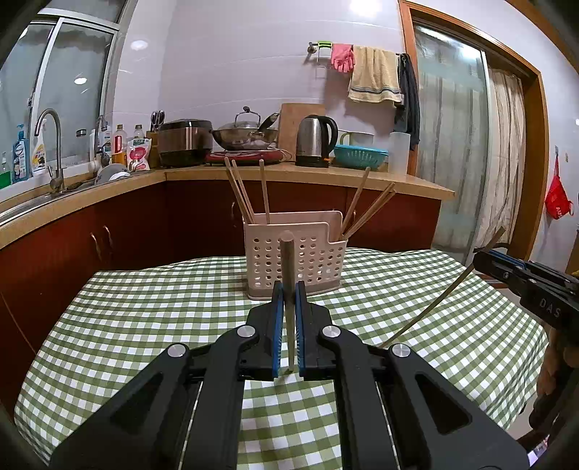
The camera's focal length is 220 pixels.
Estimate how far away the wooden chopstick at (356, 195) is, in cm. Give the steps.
Real size ~ 13.8 cm
Endpoints: (340, 234), (369, 166)
Size in pixels = sqrt((369 - 340)**2 + (234 - 166)**2) = 74 px
Distance = focal length * real size / size in pixels = 220 * 13.8 / 74 = 41.0 cm
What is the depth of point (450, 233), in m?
1.446
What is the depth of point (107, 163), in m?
0.818
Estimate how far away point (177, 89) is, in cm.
119.2
